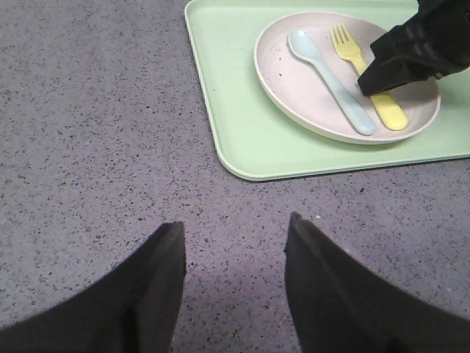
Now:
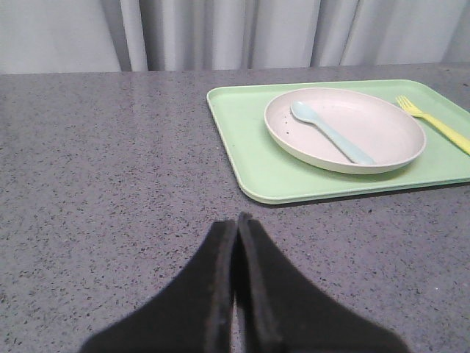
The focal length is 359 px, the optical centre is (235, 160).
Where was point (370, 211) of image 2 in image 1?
[362, 190]
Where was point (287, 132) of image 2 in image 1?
[280, 74]
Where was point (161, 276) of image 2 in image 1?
hidden
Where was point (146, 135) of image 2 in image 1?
[106, 66]
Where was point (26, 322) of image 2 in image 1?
out of view
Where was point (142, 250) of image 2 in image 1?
[98, 238]
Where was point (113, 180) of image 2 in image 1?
[63, 134]
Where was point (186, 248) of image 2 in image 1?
hidden
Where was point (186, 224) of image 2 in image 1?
[152, 203]
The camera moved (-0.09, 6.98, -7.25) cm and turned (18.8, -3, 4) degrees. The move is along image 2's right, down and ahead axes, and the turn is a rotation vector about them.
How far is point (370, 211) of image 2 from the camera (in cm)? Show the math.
Match in image 1: (362, 190)
Lens distortion: small
With the camera's turn undone = (362, 190) rotated by (-18.8, 3, -4) degrees = (402, 308)
Parallax in y = 308 - 211 = 97 px
Pixels from centre = 308 - 160 = 148 px
Depth = (focal length · move down - pixels from centre · move ahead) / parallax = (359 · 6.98 - 148 · (-7.25)) / 97 = (2505.82 - (-1073)) / 97 = 3578.82 / 97 = 36.9 cm
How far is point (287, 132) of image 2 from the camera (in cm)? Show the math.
Match in image 1: (280, 74)
Lens distortion: small
With the camera's turn undone = (280, 74) rotated by (-18.8, 3, -4) degrees = (296, 190)
Parallax in y = 190 - 132 = 58 px
Pixels from centre = 190 - 160 = 30 px
Depth = (focal length · move down - pixels from centre · move ahead) / parallax = (359 · 6.98 - 30 · (-7.25)) / 58 = (2505.82 - (-217.5)) / 58 = 2723.32 / 58 = 47.0 cm
